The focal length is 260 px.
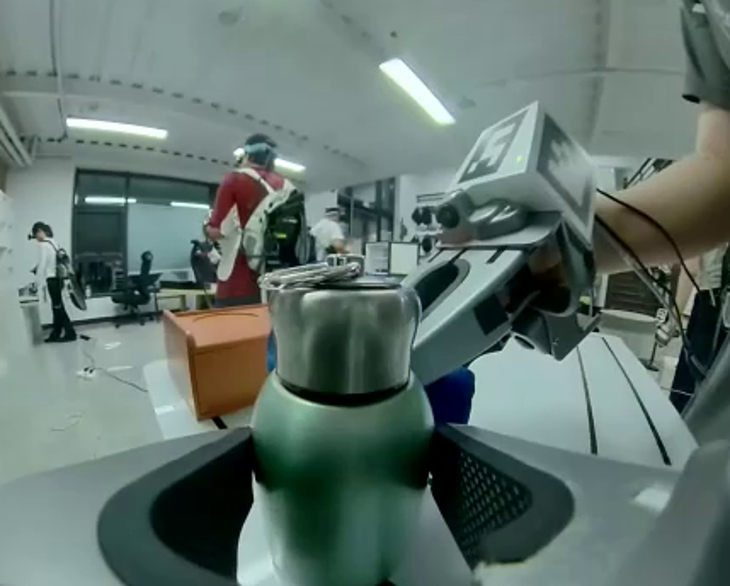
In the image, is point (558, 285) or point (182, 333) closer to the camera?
point (558, 285)

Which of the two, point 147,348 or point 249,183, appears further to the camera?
point 147,348

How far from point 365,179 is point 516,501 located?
18.050ft

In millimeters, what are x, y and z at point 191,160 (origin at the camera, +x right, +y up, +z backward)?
(-3094, 2425, -3782)

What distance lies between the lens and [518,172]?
115 millimetres

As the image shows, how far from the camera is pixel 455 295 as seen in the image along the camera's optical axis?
133 mm

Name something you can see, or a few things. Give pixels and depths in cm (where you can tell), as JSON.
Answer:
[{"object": "backpack", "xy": [250, 229]}, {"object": "green drink container", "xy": [334, 447], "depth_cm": 8.1}]

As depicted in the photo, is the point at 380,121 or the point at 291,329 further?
the point at 380,121

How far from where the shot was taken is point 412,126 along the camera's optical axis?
3.23 meters

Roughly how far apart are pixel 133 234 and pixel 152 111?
6.767 ft

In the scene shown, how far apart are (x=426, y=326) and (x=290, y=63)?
9.873 ft

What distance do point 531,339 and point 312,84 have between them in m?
3.24

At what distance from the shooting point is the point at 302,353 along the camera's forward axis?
0.285 feet

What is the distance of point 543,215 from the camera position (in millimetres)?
126

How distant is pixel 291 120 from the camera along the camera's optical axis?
3.06 metres

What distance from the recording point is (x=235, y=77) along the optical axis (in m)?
2.06

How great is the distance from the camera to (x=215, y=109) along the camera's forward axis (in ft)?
8.38

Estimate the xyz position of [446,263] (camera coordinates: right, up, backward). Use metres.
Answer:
(0.056, 0.021, -0.174)
